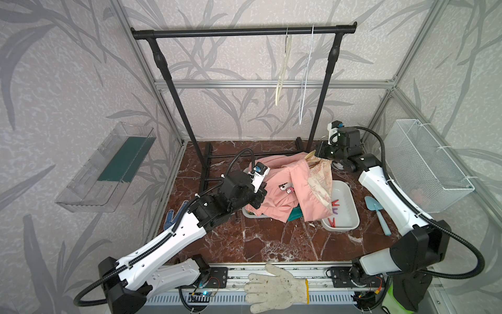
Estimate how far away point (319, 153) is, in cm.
71.2
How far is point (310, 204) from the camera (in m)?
0.753
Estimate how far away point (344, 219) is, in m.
0.902
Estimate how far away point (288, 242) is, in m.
0.838
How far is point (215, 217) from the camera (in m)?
0.483
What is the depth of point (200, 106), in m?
1.085
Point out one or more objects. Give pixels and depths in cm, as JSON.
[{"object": "red clothespin", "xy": [332, 223], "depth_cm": 88.2}]
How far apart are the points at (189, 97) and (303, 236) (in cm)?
90.5
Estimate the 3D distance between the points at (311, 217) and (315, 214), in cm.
2.5
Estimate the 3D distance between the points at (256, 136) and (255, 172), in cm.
68.3
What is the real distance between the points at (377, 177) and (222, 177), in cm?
41.8
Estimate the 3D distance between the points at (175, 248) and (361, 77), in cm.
105.9
